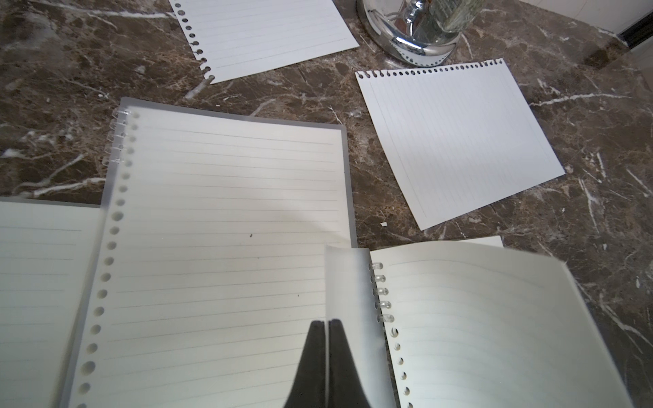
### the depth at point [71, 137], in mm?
approx. 173 mm

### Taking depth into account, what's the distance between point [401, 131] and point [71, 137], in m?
approx. 0.289 m

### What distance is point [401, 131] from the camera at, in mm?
approx. 253 mm

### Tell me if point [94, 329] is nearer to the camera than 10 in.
yes

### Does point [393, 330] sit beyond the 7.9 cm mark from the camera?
yes

